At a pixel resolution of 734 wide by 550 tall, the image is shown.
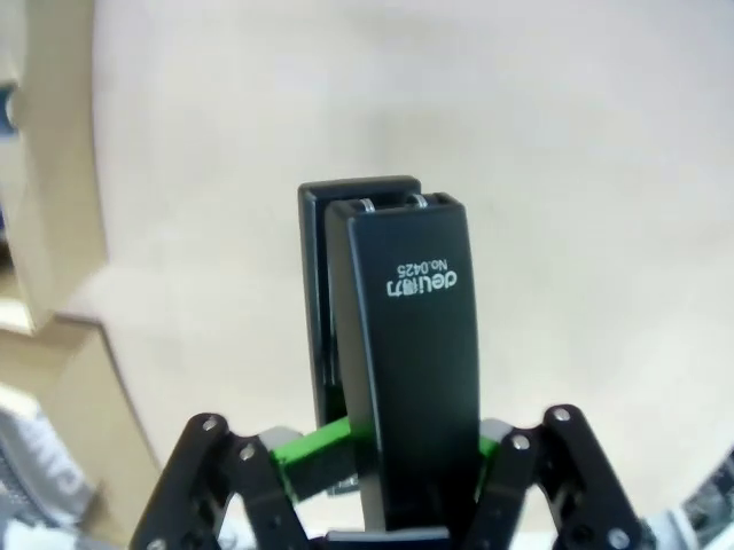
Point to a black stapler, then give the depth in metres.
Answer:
[403, 343], 0.091 metres

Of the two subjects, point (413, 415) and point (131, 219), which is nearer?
point (413, 415)

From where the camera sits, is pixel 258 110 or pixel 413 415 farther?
pixel 258 110

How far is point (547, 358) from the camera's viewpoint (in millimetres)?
281

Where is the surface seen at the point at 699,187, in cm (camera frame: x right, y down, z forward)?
(23.1, -6.7, 21.6)

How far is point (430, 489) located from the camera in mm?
97

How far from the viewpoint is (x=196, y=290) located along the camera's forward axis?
0.258 meters

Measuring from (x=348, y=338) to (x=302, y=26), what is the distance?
6.80 inches

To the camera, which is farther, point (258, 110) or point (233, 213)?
point (233, 213)

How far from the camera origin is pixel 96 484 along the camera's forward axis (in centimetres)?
24.8

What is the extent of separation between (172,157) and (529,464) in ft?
0.761

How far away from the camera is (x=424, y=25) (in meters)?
0.183

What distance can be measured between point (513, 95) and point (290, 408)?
26.5 cm

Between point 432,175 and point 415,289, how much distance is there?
0.148 metres

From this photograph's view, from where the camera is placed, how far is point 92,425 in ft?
0.831

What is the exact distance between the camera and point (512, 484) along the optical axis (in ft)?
0.281

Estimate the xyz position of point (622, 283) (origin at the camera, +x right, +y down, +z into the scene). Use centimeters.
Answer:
(17.8, 0.0, 25.2)

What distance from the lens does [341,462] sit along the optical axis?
0.114 metres
